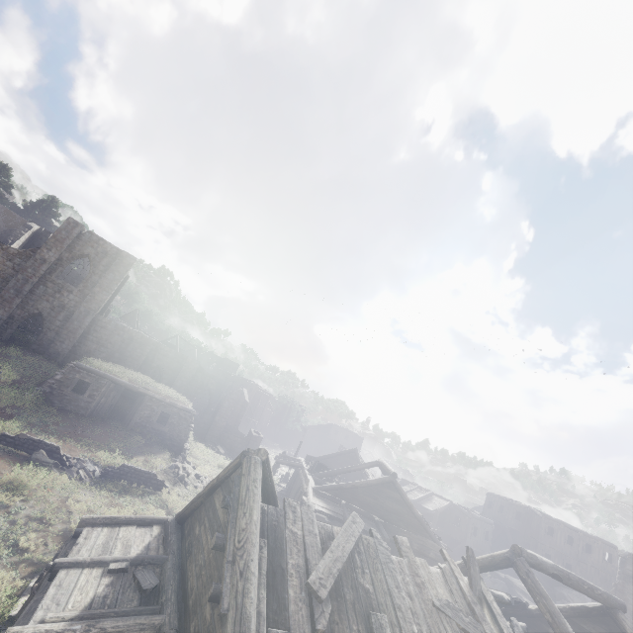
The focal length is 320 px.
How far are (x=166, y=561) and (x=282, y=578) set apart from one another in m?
4.10

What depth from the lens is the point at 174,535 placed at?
29.2 ft

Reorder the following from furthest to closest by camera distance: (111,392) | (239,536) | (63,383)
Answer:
(111,392)
(63,383)
(239,536)

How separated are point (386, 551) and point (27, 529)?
12.6 meters

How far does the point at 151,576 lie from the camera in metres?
7.07

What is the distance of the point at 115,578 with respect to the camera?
692 centimetres

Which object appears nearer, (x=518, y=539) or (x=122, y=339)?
(x=122, y=339)

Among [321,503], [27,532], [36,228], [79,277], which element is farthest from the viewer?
[79,277]

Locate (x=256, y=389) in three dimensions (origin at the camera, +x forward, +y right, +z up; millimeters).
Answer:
(57156, -10806, -13128)

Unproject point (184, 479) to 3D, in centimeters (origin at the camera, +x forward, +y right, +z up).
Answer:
(1908, -796, -981)

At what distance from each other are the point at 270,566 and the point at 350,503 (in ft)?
52.3

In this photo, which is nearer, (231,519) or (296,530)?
(231,519)

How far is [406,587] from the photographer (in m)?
6.70

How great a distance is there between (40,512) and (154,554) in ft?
25.0

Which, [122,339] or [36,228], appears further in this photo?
[36,228]

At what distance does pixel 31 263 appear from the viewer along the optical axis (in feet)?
83.2

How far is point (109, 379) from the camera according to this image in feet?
69.4

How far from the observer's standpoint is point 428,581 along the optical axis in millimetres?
7141

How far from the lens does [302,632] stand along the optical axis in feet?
16.0

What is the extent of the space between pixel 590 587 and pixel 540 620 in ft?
10.5

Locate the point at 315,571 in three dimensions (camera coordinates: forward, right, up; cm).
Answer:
(566, -3, -456)

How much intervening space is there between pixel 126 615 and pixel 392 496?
55.9 feet

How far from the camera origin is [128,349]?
2889 cm
